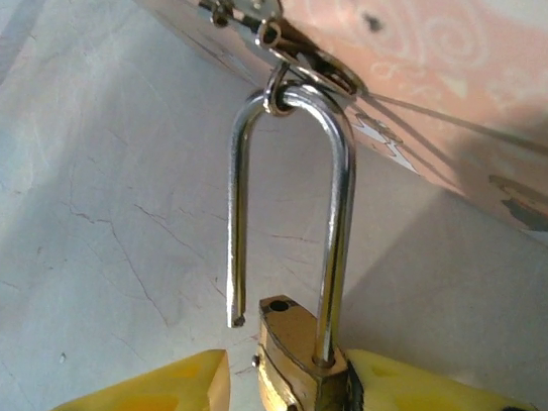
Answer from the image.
farther one between the point at (50, 72) and the padlock at pixel (299, 379): The point at (50, 72).
the padlock at pixel (299, 379) distance from the point at (91, 368): 111 mm.
distance camera to the point at (274, 336): 89 mm.
the point at (151, 342) z distance from camera: 142 mm.
further back: the point at (91, 368) or the point at (215, 404): The point at (91, 368).
the point at (467, 298)/the point at (322, 182) closer to camera: The point at (467, 298).
line length the point at (467, 298) to the point at (322, 182): 52 mm.
